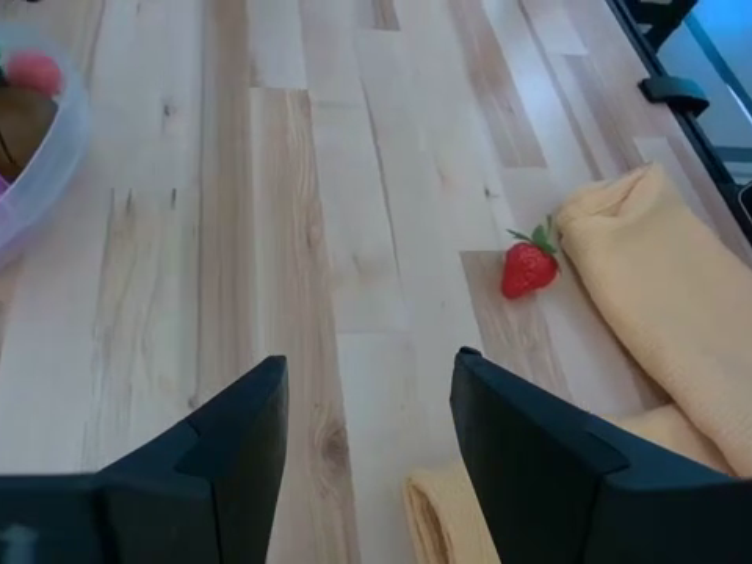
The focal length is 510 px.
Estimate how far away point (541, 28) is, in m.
0.472
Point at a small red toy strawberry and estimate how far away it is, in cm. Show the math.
Location: (528, 268)
Opposite edges: (505, 261), (553, 256)
Span in pixels = sqrt((553 - 505)**2 + (261 - 256)**2) = 48 px
True span ~ 2.7 cm
Distance from the camera = focal length * true span / span in pixels = 510 * 2.7 / 48 = 28.7 cm
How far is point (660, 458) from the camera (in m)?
0.061
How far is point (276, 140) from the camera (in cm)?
35.5
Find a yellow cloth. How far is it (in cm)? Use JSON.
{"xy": [716, 339], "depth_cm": 30.2}
